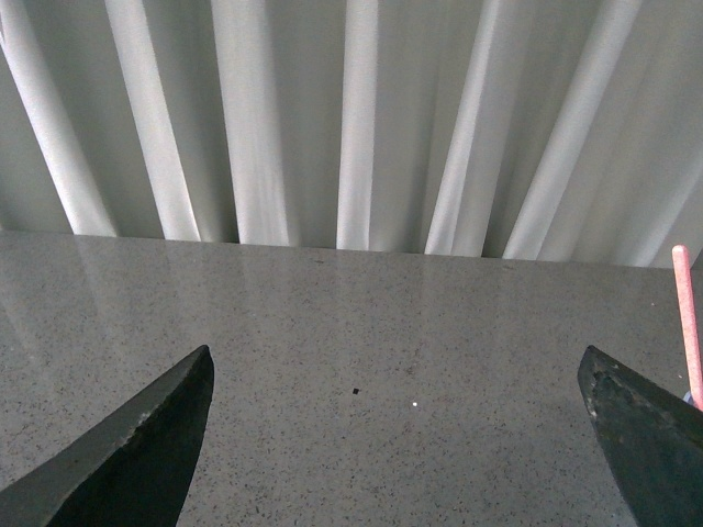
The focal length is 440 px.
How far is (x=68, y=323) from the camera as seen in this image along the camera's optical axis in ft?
1.671

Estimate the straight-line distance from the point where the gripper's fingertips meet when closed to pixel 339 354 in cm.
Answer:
38.8

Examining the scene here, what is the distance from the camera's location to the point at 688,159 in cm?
56.8

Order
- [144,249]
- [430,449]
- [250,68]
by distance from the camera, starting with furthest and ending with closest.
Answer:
[144,249] > [250,68] > [430,449]

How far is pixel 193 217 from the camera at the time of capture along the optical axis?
0.647 metres

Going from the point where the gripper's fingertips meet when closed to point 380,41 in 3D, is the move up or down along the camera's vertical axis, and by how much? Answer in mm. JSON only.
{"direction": "up", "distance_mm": 279}

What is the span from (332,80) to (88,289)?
1.361 ft

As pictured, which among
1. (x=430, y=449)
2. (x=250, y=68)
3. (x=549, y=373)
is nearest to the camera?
(x=430, y=449)

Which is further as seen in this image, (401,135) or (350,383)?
(401,135)

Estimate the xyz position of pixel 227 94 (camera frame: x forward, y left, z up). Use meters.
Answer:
(0.538, 0.151, 0.216)

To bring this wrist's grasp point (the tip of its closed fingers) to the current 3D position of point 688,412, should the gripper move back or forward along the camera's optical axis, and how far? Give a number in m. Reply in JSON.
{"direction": "back", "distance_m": 0.026}

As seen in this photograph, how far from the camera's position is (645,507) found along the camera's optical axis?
0.264 feet

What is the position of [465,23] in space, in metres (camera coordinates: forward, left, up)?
(0.513, -0.135, 0.291)

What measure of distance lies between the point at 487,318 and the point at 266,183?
34.6 centimetres

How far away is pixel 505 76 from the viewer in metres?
0.509

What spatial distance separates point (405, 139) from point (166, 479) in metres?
0.563

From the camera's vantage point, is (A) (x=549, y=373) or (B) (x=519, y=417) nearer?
(B) (x=519, y=417)

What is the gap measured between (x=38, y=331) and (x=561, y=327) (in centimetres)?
61.8

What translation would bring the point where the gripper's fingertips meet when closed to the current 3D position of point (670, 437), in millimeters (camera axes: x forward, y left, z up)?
(-28, -46, -7)

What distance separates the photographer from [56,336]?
49.0 centimetres

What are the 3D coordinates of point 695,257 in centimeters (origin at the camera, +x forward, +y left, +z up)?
(65.8, -52.3, 1.9)

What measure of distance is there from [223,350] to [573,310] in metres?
0.442

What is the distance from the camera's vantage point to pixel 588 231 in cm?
66.1

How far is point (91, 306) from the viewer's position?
0.537 meters

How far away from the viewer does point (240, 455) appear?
37.3 cm

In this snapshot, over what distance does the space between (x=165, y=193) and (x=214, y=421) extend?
0.366m
